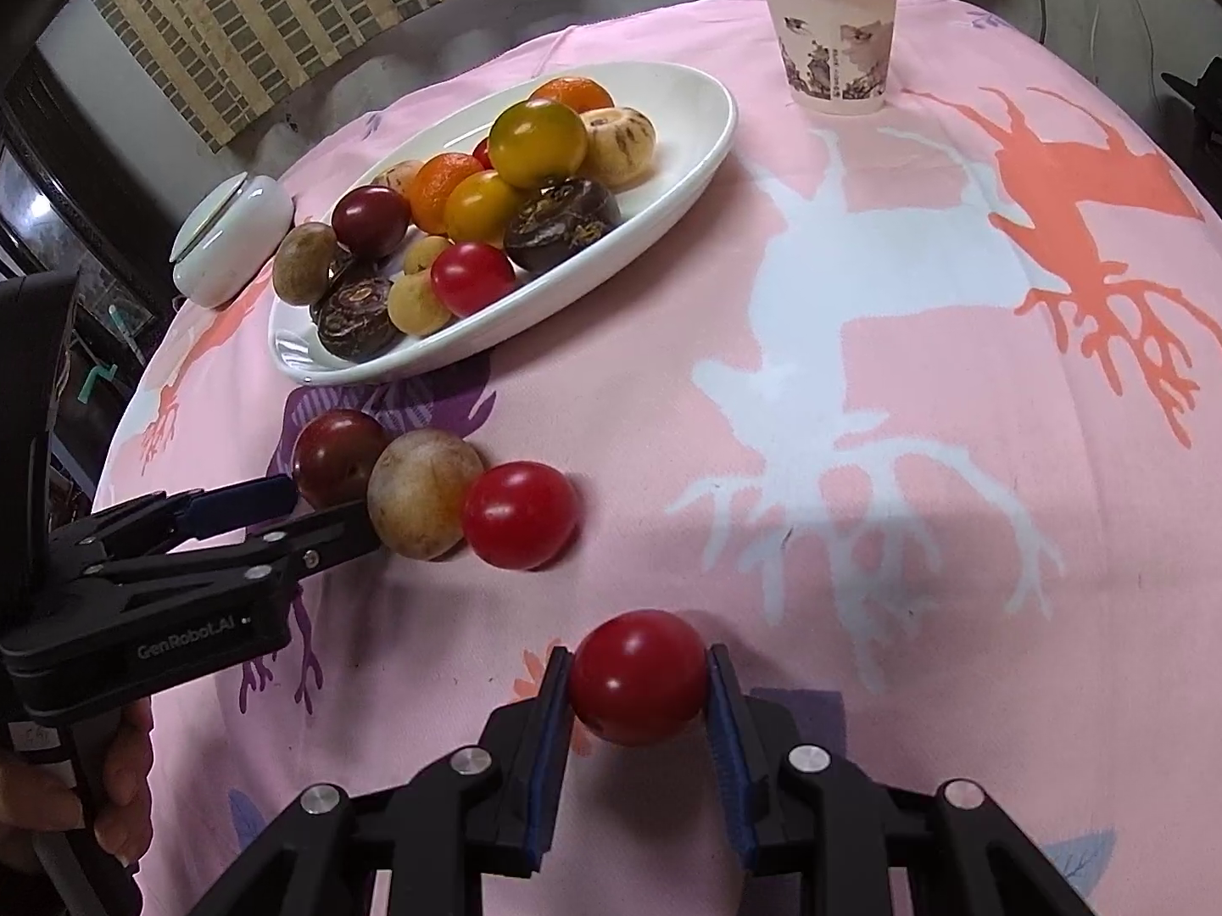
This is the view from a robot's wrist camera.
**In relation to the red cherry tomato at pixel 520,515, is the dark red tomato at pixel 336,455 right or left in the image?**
left

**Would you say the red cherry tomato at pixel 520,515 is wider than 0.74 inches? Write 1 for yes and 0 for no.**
1

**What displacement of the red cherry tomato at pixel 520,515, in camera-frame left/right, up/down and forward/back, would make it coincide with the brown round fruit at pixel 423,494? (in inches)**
1.2 inches to the left, then 0.3 inches up, then 0.2 inches forward

